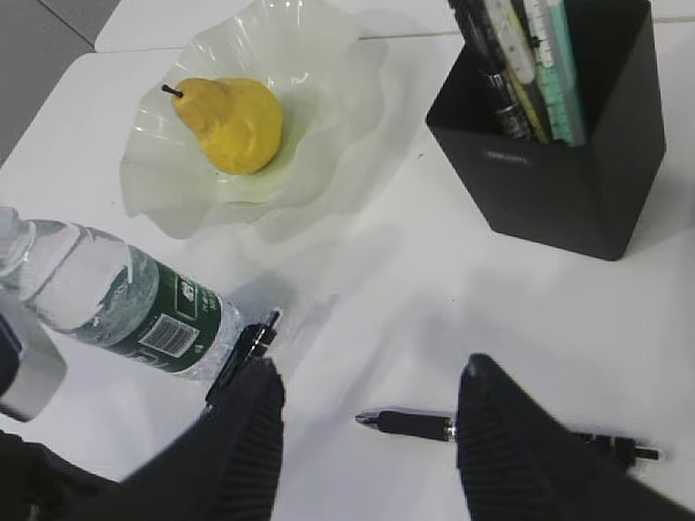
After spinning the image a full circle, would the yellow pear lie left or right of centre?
left
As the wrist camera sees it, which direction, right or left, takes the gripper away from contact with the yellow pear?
right
